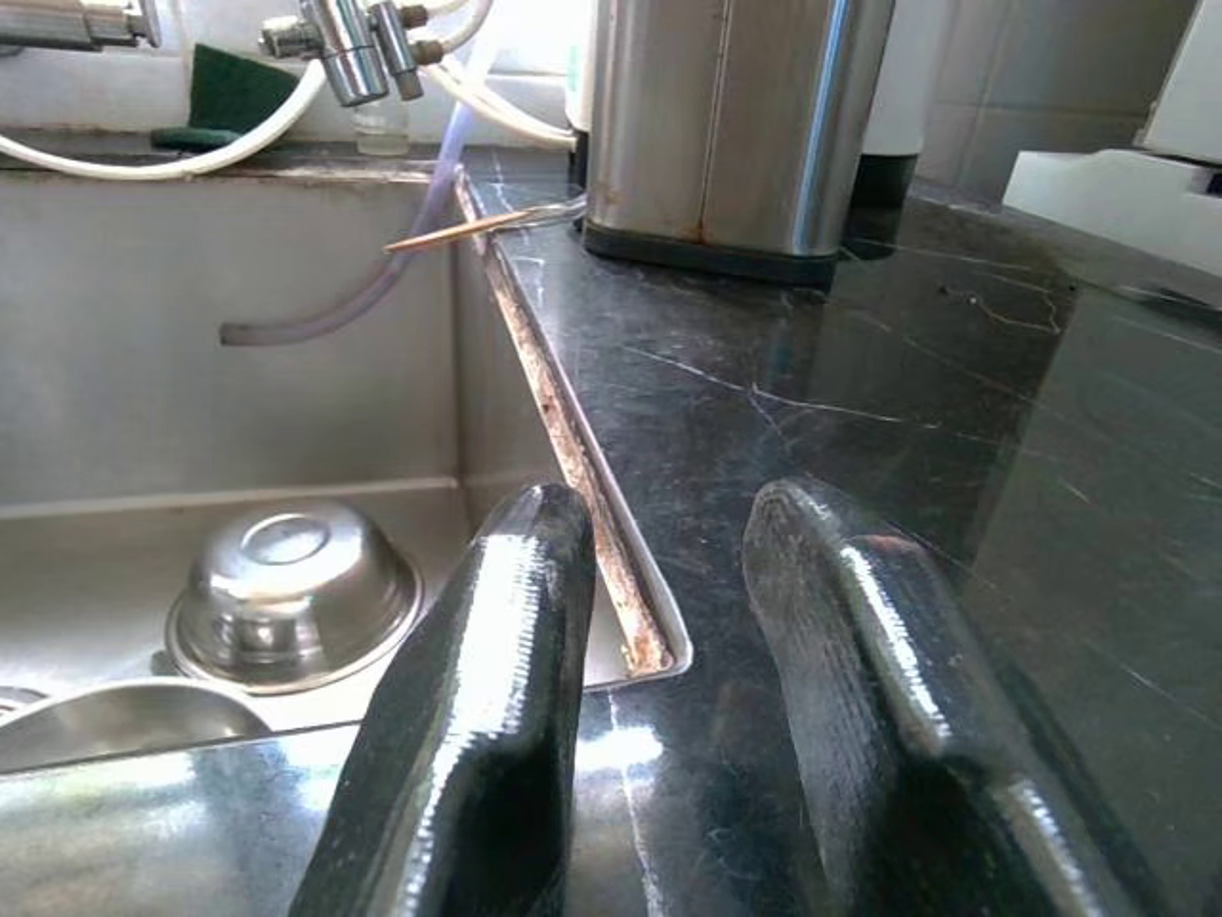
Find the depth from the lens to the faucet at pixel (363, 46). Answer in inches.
Looks like 12.5 inches.
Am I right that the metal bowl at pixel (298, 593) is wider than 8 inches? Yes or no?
No
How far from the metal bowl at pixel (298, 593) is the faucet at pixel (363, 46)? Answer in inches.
roughly 11.2 inches
